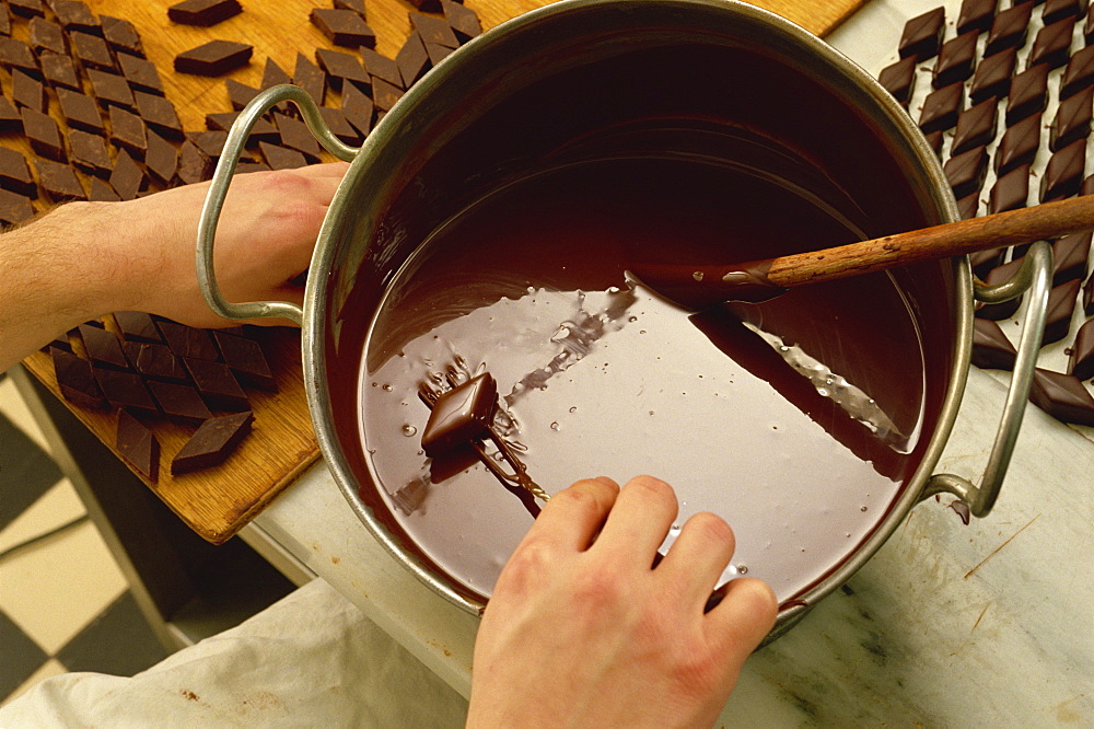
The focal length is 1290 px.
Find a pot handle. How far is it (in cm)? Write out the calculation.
Pixel: (1019, 379)
Edges: (973, 515), (1043, 241)
Span in the image = √((1043 - 973)² + (515 - 241)²) = 283 px
Physical span ≈ 10.5 cm
Distance = focal length · physical span / span in the image = 1290 · 10.5 / 283 = 47.9 cm
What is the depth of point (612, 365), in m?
0.640
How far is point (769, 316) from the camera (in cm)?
64.7
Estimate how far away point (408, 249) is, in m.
0.704
